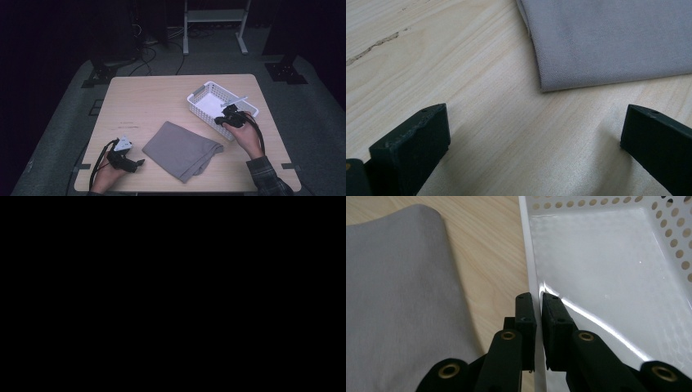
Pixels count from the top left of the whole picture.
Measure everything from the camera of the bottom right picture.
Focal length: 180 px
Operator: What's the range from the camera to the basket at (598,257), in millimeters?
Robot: 204 mm
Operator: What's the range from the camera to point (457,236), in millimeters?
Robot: 229 mm
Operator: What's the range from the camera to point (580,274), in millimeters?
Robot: 197 mm
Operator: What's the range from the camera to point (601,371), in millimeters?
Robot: 51 mm
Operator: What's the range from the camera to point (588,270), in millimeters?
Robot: 199 mm
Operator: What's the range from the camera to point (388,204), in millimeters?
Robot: 262 mm
